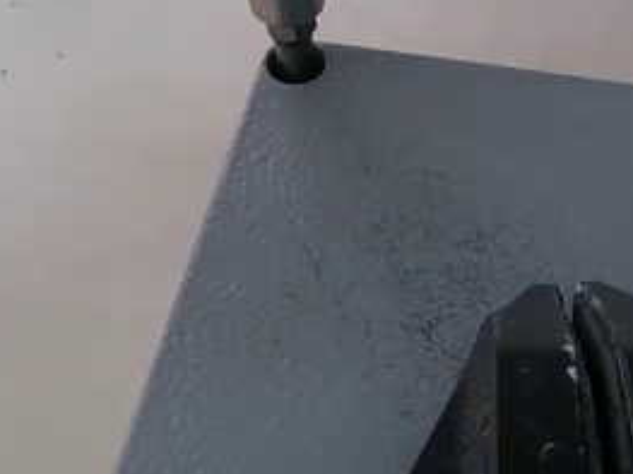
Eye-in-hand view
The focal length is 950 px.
<question>camera to the spot at pixel (407, 451) longer than camera to the spot at pixel (364, 167)? Write 1 for yes and 0 for no.</question>
<answer>0</answer>
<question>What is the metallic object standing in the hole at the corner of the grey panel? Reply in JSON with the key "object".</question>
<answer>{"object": "bolt or screw-like metal fastener"}</answer>
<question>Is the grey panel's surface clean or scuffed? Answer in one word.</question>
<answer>Scuffed</answer>
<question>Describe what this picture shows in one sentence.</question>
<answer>A close view of the corner of a flat grey panel with dark scuff marks on a pale surface, with a metal fitting in a hole at its corner and black gripper fingers at the lower right.</answer>
<question>what is distance of the spot at pixel (162, 364) to the camera
(in millimetres)</question>
<answer>99 millimeters.</answer>
<question>Give me the depth of the spot near (480, 184). (in millimetres)</question>
<answer>108 millimeters.</answer>
